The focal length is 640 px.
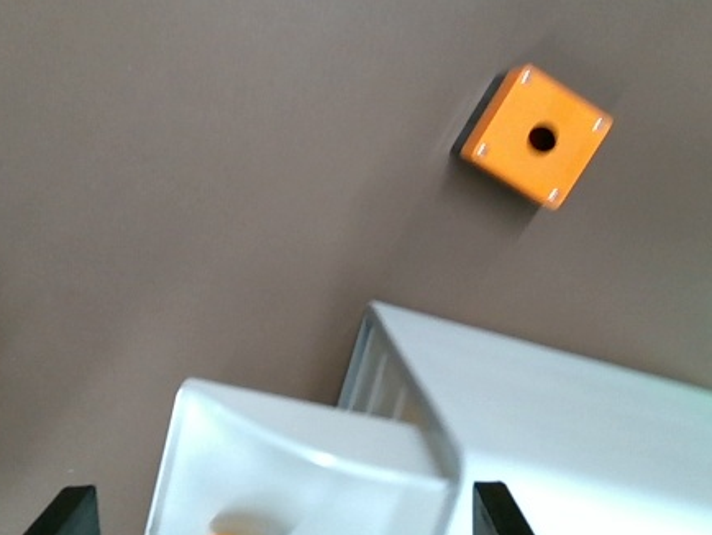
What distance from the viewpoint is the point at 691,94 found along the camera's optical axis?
51.7 cm

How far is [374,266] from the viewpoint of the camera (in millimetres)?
522

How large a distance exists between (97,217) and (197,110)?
11.5 cm

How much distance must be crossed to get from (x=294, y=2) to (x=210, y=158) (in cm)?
13.3

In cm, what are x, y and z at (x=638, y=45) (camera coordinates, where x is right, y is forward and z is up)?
(22.1, 50.4, 17.4)

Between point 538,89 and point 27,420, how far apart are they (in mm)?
482

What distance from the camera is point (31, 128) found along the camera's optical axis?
0.469 metres

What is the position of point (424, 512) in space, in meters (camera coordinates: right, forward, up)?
(0.030, 0.279, -0.107)

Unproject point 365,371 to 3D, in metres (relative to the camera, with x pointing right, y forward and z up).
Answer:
(0.006, 0.490, -0.080)

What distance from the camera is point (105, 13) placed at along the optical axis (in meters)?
0.457

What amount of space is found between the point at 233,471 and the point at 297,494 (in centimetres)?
3.4

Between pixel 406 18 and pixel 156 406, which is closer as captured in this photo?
pixel 406 18

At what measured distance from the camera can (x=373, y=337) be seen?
47.7 centimetres

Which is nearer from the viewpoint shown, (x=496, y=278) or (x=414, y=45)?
(x=414, y=45)

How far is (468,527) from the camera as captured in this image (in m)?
0.256

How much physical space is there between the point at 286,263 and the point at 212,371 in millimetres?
112

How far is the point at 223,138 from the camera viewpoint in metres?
0.486

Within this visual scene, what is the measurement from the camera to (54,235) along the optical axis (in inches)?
19.25

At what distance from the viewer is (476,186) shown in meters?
0.515

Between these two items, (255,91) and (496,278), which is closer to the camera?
(255,91)

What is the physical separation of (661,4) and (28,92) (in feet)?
1.607
